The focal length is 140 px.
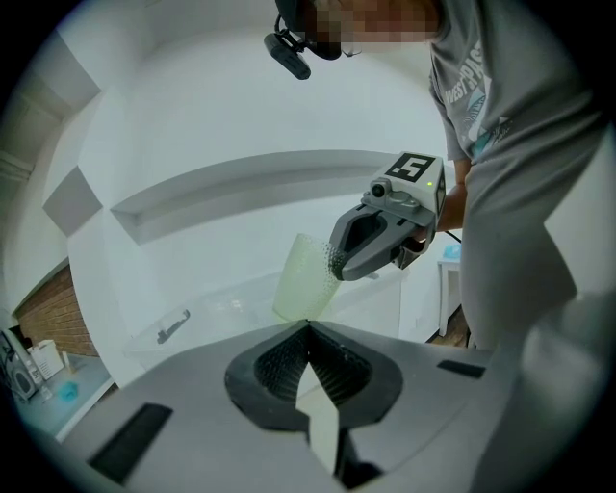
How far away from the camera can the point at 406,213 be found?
0.146 meters

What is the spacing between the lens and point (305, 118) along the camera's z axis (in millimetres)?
435

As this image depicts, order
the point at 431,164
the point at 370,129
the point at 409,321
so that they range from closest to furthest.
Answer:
the point at 431,164
the point at 370,129
the point at 409,321

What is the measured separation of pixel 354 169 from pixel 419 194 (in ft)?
2.041

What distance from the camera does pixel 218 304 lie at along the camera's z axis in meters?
0.506

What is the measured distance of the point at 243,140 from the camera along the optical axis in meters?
0.381

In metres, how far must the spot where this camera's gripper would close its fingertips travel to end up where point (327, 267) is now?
0.049

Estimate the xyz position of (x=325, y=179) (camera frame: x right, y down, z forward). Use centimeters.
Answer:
(7.5, -29.5, 61.5)

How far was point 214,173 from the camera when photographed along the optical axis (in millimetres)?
408

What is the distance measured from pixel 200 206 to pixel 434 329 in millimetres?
1831

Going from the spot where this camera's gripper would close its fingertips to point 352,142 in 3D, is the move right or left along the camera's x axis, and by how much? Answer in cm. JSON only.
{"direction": "right", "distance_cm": 16.9}

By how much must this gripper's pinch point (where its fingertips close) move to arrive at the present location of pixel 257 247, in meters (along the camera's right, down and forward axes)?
(-0.208, -0.043, 0.435)

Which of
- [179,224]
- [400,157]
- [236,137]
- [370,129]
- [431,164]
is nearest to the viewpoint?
[431,164]

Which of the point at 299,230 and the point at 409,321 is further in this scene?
the point at 409,321

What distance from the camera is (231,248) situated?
51.5cm

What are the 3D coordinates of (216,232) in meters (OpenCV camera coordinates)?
(-0.351, -0.049, 0.493)

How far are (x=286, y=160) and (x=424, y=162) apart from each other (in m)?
0.460

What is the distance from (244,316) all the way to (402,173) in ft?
2.186

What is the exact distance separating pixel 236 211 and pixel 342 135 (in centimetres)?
51.0

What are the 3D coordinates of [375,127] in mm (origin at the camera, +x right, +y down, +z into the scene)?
(315, -558, 540)

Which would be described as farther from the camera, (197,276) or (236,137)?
(197,276)

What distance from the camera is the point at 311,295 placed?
15.3 cm

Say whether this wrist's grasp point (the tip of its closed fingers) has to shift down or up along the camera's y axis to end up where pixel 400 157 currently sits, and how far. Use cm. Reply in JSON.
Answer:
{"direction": "up", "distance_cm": 17.7}

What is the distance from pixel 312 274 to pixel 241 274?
1.549 feet

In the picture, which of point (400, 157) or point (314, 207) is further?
point (314, 207)

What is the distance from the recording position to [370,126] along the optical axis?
528mm

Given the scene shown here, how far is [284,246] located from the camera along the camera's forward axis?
1.889 feet
